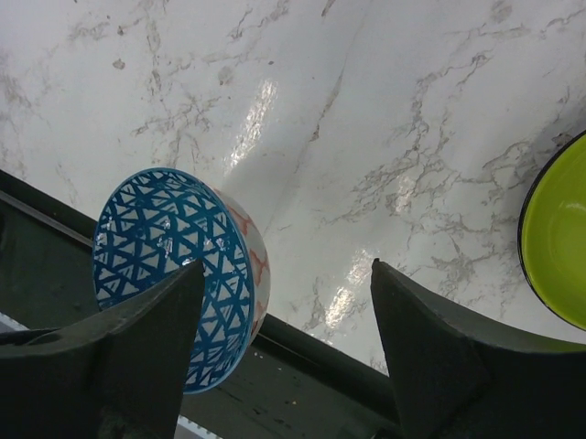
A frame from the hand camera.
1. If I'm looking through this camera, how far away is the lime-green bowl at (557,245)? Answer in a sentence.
From the look of it, the lime-green bowl at (557,245) is 24.7 centimetres from the camera.
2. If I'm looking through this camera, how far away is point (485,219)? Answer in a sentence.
The camera sees point (485,219) at a depth of 26.4 centimetres.
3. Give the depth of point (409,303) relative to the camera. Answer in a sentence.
The camera's distance to point (409,303) comes out to 10.1 centimetres.
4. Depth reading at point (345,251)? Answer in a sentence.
Point (345,251) is at a depth of 29.1 centimetres.
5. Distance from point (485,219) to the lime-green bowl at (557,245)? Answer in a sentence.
The 3D distance between the lime-green bowl at (557,245) and point (485,219) comes to 4.8 centimetres.
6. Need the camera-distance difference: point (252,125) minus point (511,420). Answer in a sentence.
The distance from the camera to point (252,125) minus the distance to point (511,420) comes out to 22.2 centimetres.
